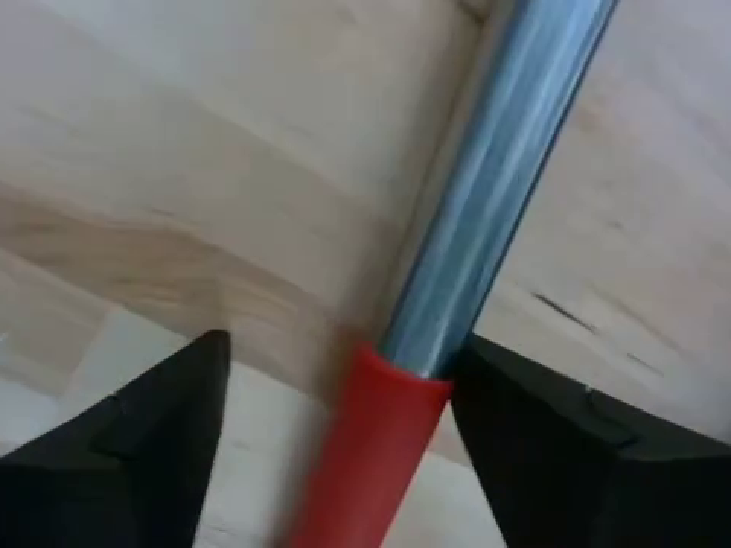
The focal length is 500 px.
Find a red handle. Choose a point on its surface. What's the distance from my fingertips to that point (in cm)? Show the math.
Where the fingertips would meet: at (343, 354), depth ~ 10.9 cm
Red handle: at (392, 404), depth ~ 9.5 cm
Ahead = object depth - fingertip depth = 9.5 - 10.9 = -1.4 cm
Right of the fingertips ~ 0.8 cm
Down from the fingertips ~ 0.7 cm
Straight-line distance = sqrt(ahead**2 + right**2 + down**2) = sqrt((-1.4)**2 + 0.8**2 + 0.7**2) = 1.8 cm
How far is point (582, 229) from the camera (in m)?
0.093
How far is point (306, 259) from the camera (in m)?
0.096
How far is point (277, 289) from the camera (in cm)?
9.8
